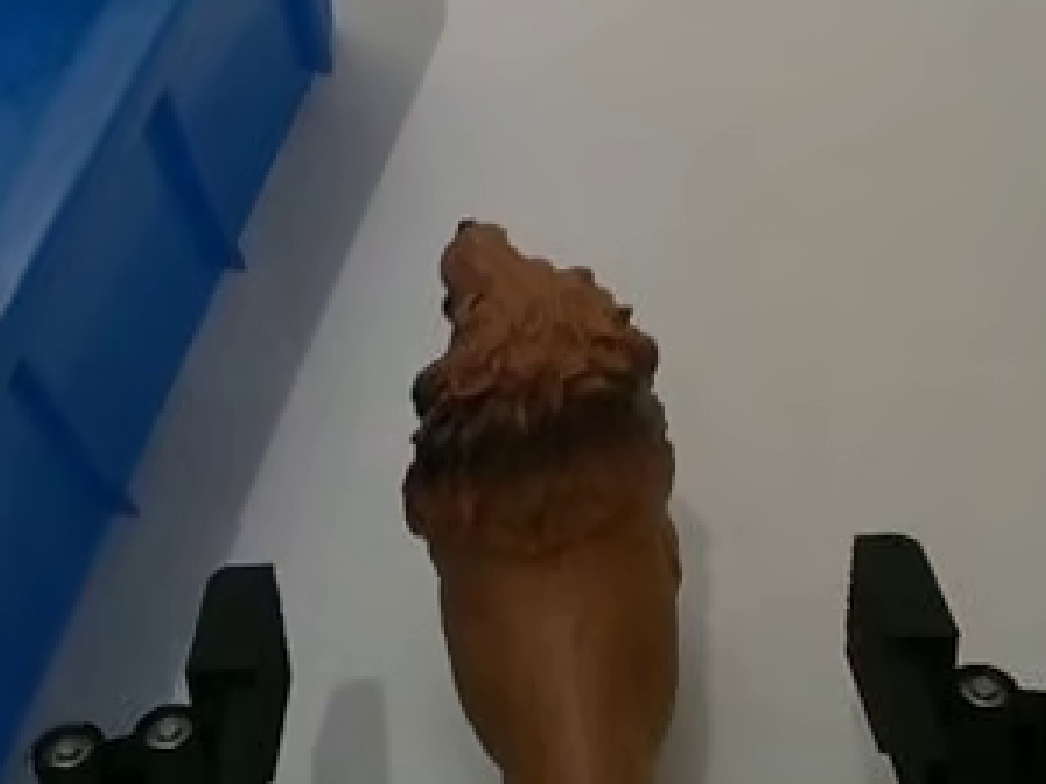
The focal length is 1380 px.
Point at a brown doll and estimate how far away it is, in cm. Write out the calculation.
Location: (540, 456)
Edge pixels: (427, 554), (675, 541)
Size in pixels = √((675 - 427)² + (554 - 541)²) = 248 px
Actual size ≈ 3.0 cm
Depth = focal length × actual size / size in pixels = 1380 × 3.0 / 248 = 16.7 cm
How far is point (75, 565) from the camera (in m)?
0.207
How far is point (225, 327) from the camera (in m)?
0.239
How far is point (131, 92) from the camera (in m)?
0.178
